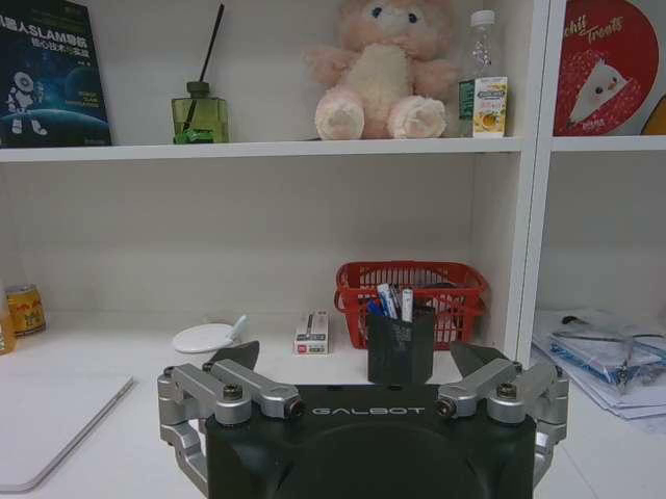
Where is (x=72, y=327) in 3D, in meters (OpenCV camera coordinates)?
(-0.525, 0.144, 0.816)

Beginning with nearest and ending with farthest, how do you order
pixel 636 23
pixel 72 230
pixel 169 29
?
1. pixel 636 23
2. pixel 169 29
3. pixel 72 230

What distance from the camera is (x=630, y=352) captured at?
596 mm

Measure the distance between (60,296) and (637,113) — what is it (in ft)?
3.925

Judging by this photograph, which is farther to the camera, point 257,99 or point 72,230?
point 72,230

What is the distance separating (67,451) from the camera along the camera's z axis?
18.25 inches

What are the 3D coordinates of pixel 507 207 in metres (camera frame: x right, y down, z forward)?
(0.251, -0.071, 0.593)

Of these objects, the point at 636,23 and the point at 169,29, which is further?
the point at 169,29

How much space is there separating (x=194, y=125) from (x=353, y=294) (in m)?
0.421

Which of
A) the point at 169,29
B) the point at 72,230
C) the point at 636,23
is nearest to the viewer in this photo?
the point at 636,23

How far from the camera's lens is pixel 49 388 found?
58.4 cm

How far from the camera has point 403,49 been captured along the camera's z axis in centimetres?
65.1

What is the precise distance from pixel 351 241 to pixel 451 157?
0.250 metres

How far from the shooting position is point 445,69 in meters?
0.640

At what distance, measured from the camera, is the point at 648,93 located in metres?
0.653

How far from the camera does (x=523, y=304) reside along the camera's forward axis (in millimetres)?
587

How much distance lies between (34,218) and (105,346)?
0.359 meters

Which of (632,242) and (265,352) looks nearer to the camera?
(265,352)

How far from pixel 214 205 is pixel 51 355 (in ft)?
1.286

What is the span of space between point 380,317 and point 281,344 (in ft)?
0.779

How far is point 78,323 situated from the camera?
839 mm

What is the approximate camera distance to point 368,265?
822 mm

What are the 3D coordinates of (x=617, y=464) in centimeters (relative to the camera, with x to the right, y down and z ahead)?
(30.3, 22.2, 43.5)
